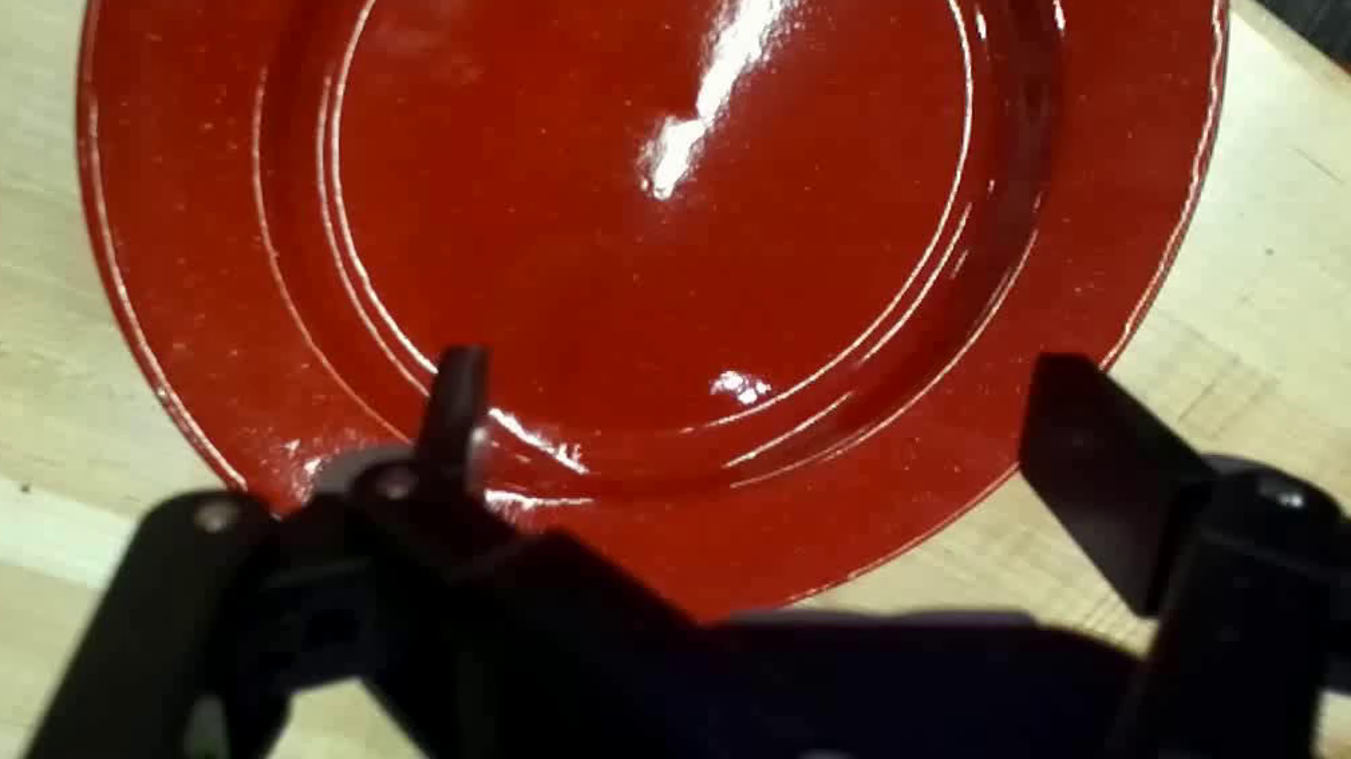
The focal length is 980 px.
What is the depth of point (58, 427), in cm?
24.6
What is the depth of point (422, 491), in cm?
11.1
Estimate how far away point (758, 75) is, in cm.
22.7
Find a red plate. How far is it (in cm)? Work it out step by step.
Location: (648, 236)
Edge pixels: (85, 205), (1195, 205)
Size in the image = 1195 − 85 = 1110 px
Physical size ≈ 24.6 cm
Depth = focal length × physical size / size in the image = 980 × 24.6 / 1110 = 21.7 cm
